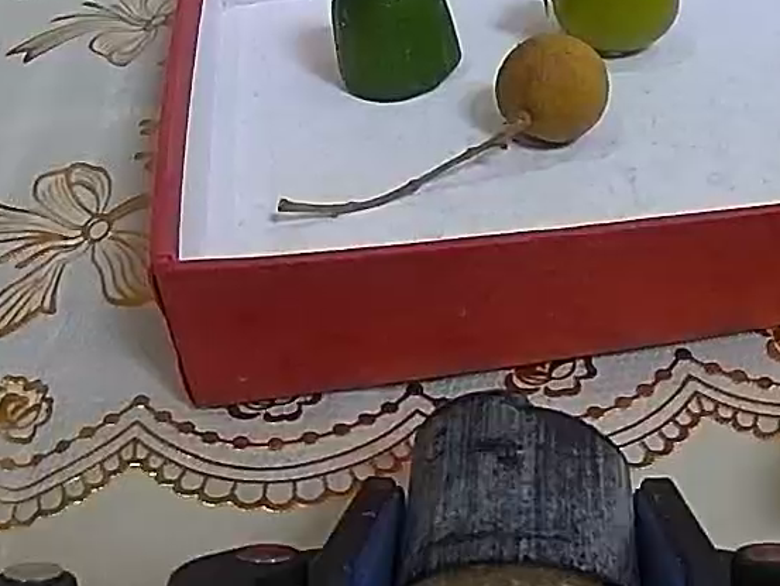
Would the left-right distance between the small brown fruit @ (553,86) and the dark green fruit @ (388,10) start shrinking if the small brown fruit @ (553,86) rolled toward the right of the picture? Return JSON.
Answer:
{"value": "no"}
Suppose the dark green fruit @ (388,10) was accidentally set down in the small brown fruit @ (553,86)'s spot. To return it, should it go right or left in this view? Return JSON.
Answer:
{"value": "left"}
